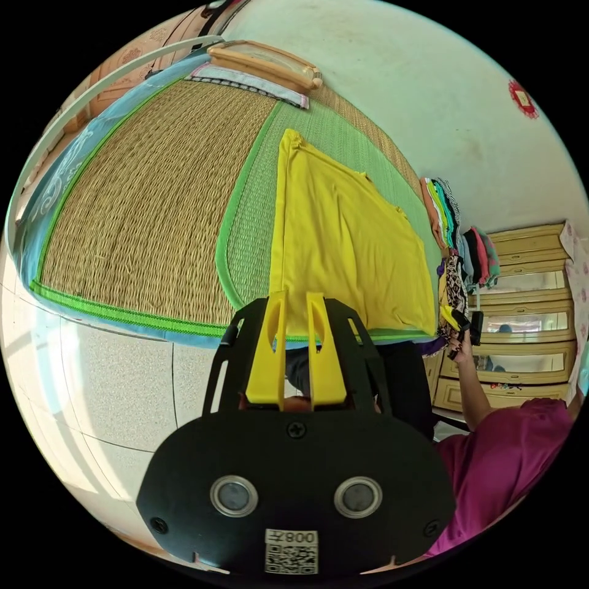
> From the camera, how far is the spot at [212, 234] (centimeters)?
24.1 cm
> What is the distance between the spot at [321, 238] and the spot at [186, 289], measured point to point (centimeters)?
25.9 cm
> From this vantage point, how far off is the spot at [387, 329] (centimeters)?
44.7 cm
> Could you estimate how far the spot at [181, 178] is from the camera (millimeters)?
207 mm
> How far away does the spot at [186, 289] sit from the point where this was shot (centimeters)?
21.6 cm
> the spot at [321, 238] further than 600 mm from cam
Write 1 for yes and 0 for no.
0
